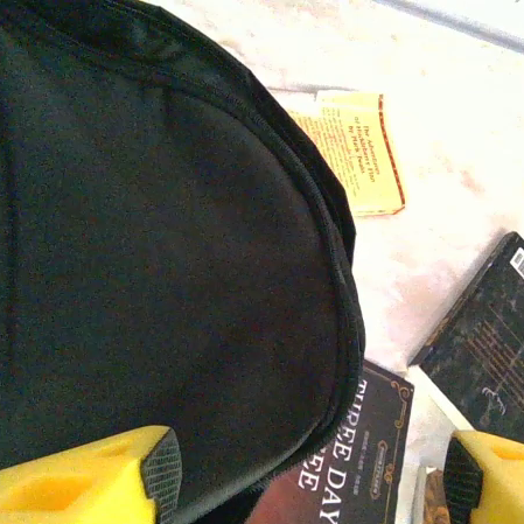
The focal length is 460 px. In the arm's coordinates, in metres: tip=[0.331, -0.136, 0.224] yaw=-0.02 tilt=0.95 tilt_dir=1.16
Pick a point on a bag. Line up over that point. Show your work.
Bag: at (119, 233)
Spot straight below the gripper: (139, 464)
Gap right in the picture ≈ -0.037 m
Gap up in the picture ≈ 0.105 m
Picture right, in the arm's axes = (cos(yaw), sin(yaw)) = (cos(-0.02), sin(-0.02)) = (1.000, -0.020)
Picture up, in the arm's axes = (-sin(yaw), cos(yaw)) = (0.020, 1.000)
Move = gap right * picture right + gap up * picture up = -0.037 * (1.000, -0.020) + 0.105 * (0.020, 1.000) = (-0.035, 0.106) m
Goal = tip + move = (0.331, -0.136) + (-0.035, 0.106) = (0.296, -0.030) m
Length of the move = sqrt((-0.035)^2 + 0.106^2) = 0.112 m
Lined up before moving (within 0.02 m)? 0.112 >= 0.02, so no
